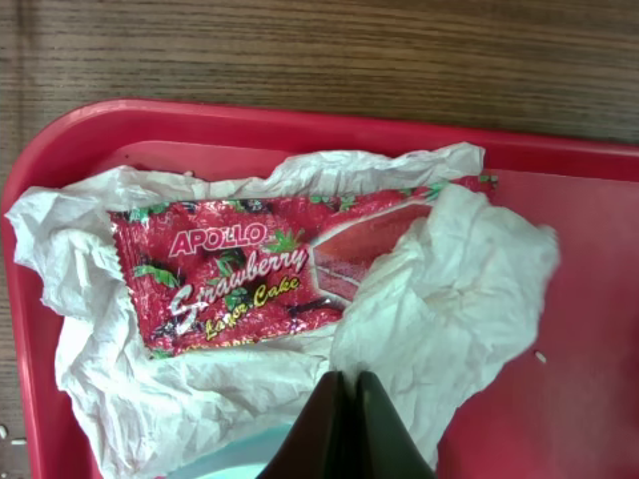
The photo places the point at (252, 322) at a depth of sixteen centimetres.
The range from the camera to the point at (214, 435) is seventeen centimetres.
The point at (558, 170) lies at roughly sixteen centimetres from the camera.
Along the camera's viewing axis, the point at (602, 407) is nineteen centimetres out.
